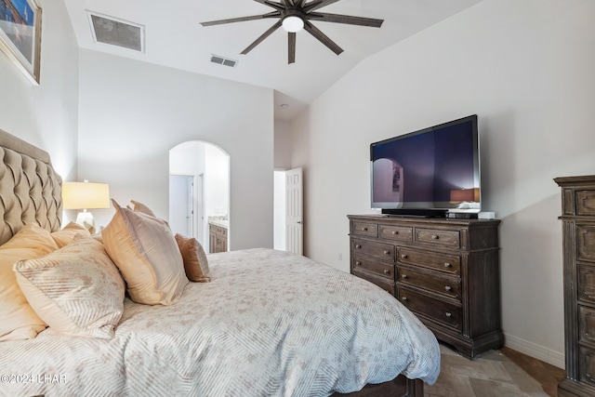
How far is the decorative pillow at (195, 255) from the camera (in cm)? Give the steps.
Edge pixels: (176, 234), (209, 281)
Physical span ≈ 34.3 cm
Span in the image = √((209 - 176)² + (281 - 234)²) = 57 px
Focal length ≈ 280 px
Distance = focal length · physical span / span in the image = 280 · 34.3 / 57 = 168.5 cm
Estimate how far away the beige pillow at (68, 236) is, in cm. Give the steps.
Edge pixels: (54, 240), (84, 226)
Physical span ≈ 19.3 cm
Span in the image = √((84 - 54)² + (240 - 226)²) = 33 px
Distance = focal length · physical span / span in the image = 280 · 19.3 / 33 = 163.8 cm
